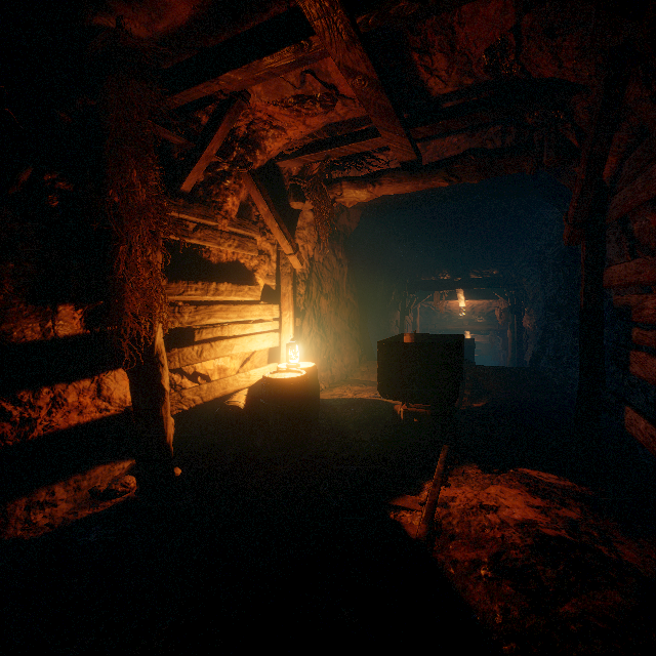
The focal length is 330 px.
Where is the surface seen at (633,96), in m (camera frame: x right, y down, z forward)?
(2.50, -1.89, 2.68)

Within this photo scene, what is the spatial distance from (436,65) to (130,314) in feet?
12.5

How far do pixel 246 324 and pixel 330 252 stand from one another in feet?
12.6

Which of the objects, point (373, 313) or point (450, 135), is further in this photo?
point (373, 313)

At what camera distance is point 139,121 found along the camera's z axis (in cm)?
310

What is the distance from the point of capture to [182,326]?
3953 mm

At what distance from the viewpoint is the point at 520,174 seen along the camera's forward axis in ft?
21.5

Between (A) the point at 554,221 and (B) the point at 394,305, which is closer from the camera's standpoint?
(A) the point at 554,221

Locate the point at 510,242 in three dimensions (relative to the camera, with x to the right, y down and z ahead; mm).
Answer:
(6031, -2821, 10812)

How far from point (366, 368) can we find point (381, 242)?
16.0 ft

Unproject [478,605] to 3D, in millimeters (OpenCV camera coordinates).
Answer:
(942, 1740, 2059)

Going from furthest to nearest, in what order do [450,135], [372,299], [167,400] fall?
[372,299]
[450,135]
[167,400]

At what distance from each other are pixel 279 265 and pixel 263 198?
142 cm

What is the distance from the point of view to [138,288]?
296cm

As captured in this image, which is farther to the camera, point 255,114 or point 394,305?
point 394,305

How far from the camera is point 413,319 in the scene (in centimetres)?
1603

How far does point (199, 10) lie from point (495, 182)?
6.39 metres

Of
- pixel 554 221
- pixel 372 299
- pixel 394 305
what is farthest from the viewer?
pixel 394 305

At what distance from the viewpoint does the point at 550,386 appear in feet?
22.7

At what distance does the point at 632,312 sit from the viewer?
296cm

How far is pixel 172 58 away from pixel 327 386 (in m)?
6.45

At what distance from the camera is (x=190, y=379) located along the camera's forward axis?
468 cm

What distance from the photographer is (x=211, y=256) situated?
177 inches
